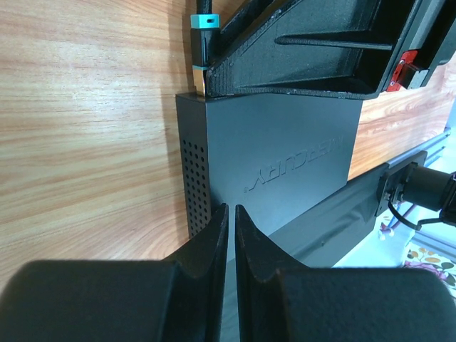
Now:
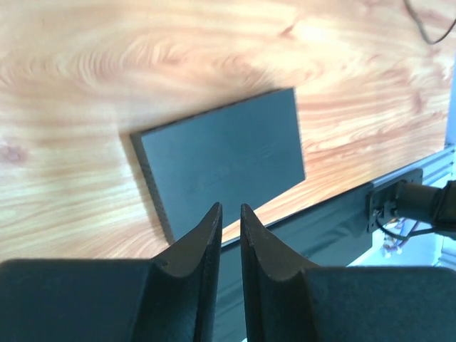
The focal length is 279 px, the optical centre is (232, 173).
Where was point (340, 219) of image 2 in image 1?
[356, 201]
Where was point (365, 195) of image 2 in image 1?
[380, 177]
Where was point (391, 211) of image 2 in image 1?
[399, 194]
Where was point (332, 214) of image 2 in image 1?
[351, 197]
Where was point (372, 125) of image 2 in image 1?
[403, 99]
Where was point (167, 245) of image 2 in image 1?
[185, 239]
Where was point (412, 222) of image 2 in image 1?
[409, 205]
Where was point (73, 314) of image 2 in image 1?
on the gripper
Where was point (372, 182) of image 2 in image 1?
[388, 162]
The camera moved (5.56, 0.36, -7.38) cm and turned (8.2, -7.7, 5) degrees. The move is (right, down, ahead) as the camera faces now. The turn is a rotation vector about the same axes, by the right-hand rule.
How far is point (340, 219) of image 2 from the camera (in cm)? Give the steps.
Match in image 1: (356, 201)
Lens distortion: small
Without the rotation = (356, 201) rotated by (-8.2, 7.7, -5) degrees = (412, 232)
Parallax in x = 412 - 340 = 72 px
Pixels from centre = 412 - 232 = 180 px
Depth = (focal length × move right - pixels from centre × move ahead) / parallax = (279 × 5.56 - 180 × (-7.38)) / 72 = (1551.24 - (-1328.4)) / 72 = 2879.64 / 72 = 40.0 cm
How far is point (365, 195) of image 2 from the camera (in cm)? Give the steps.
Match in image 1: (380, 177)
Lens distortion: small
Without the rotation = (380, 177) rotated by (-8.2, 7.7, -5) degrees = (435, 203)
Parallax in x = 435 - 365 = 70 px
Pixels from centre = 435 - 232 = 203 px
Depth = (focal length × move right - pixels from centre × move ahead) / parallax = (279 × 5.56 - 203 × (-7.38)) / 70 = (1551.24 - (-1498.14)) / 70 = 3049.38 / 70 = 43.6 cm
